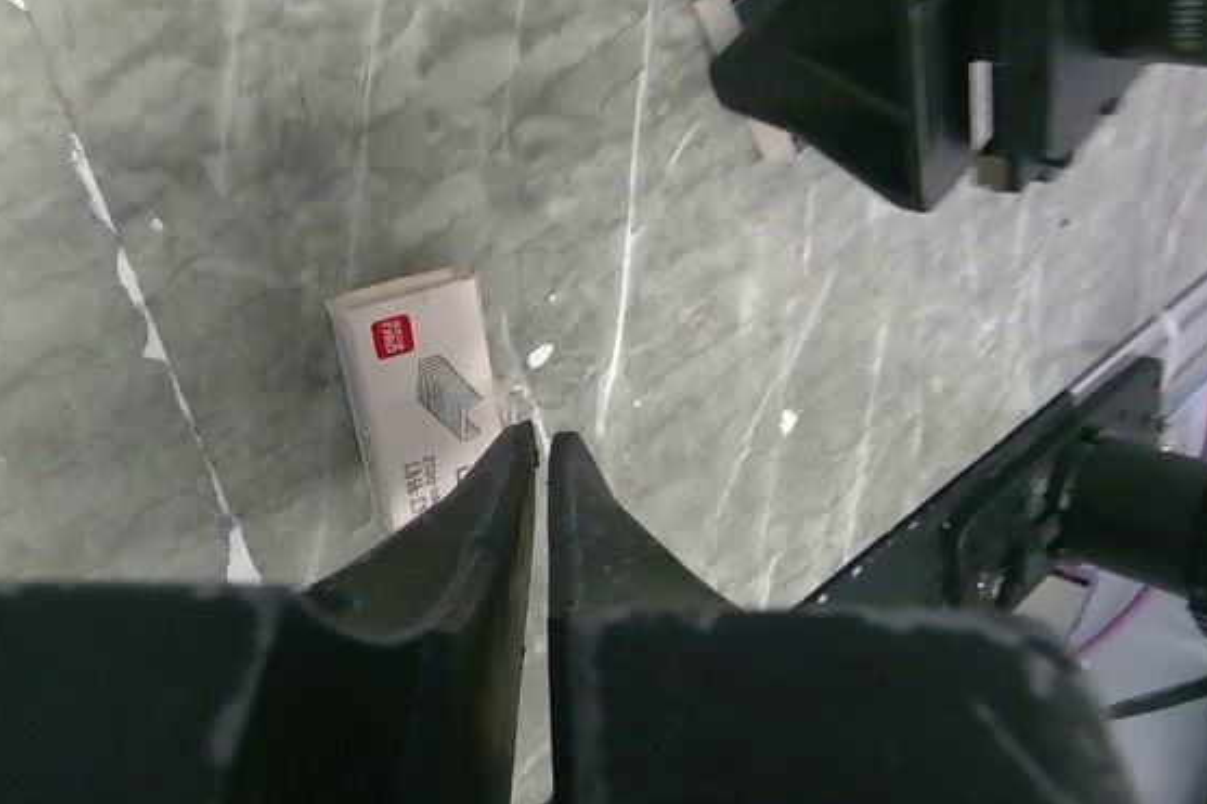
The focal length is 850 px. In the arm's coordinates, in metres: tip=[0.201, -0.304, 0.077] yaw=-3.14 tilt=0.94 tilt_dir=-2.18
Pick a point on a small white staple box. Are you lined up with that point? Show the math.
Small white staple box: pixel (412, 334)
Where the gripper would land if lowered vertically: (418, 399)
Error right in the picture ≈ -0.002 m
Error up in the picture ≈ 0.015 m
Picture right, in the arm's axes = (cos(yaw), sin(yaw)) = (cos(-3.14), sin(-3.14)) = (-1.000, -0.002)
Picture up, in the arm's axes = (-sin(yaw), cos(yaw)) = (0.002, -1.000)
Move = error right × picture right + error up × picture up = -0.002 × (-1.000, -0.002) + 0.015 × (0.002, -1.000) = (0.002, -0.015) m
New position = tip + move = (0.201, -0.304) + (0.002, -0.015) = (0.203, -0.319) m
Distance to move = √(0.002² + (-0.015)²) = 0.015 m
Lined up (within 0.02 m)? 0.015 < 0.02, so yes
